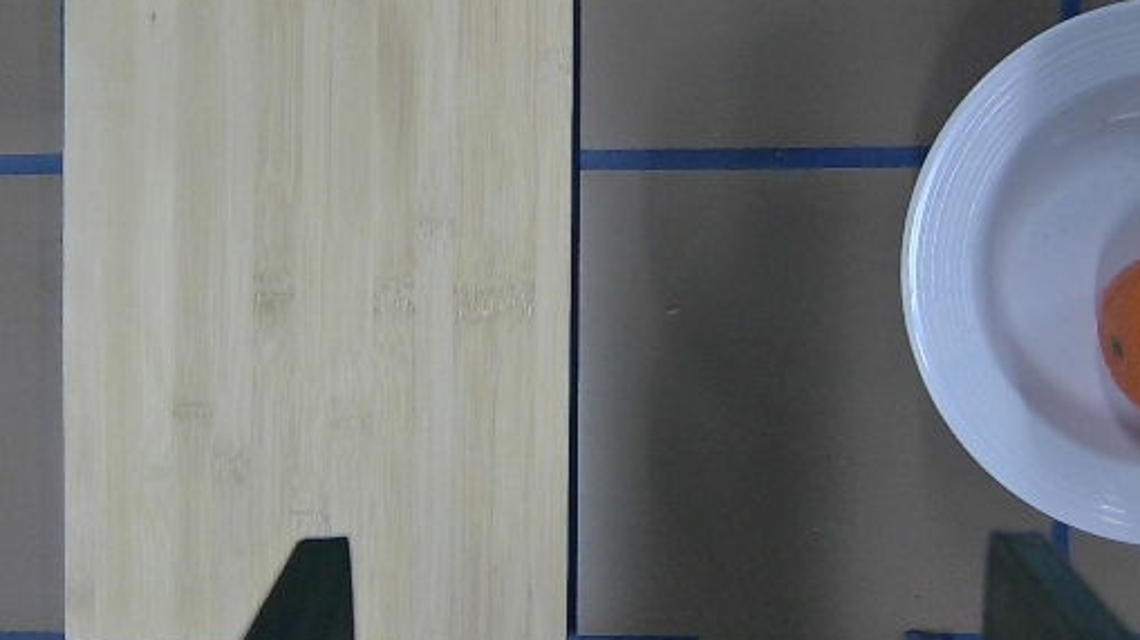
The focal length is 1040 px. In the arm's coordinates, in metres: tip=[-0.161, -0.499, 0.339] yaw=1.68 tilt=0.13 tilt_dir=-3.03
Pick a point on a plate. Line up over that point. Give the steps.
Plate: at (1123, 139)
Spot straight below the gripper: (612, 319)
Gap right in the picture: about 0.235 m
Gap up in the picture: about 0.081 m
Picture right, in the arm's axes = (cos(yaw), sin(yaw)) = (cos(1.68), sin(1.68)) = (-0.109, 0.994)
Picture up, in the arm's axes = (-sin(yaw), cos(yaw)) = (-0.994, -0.109)
Move = gap right * picture right + gap up * picture up = 0.235 * (-0.109, 0.994) + 0.081 * (-0.994, -0.109) = (-0.106, 0.225) m
New position = tip + move = (-0.161, -0.499) + (-0.106, 0.225) = (-0.267, -0.274) m
Length of the move = sqrt((-0.106)^2 + 0.225^2) = 0.249 m
Lined up before moving (within 0.02 m)? 0.249 >= 0.02, so no
